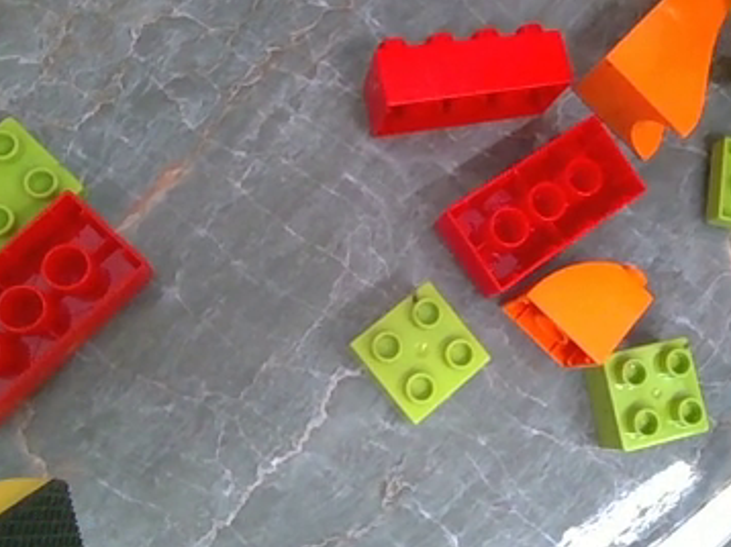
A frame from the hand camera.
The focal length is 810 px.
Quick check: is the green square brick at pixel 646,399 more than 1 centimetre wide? Yes
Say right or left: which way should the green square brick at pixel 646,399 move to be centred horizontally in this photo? Left
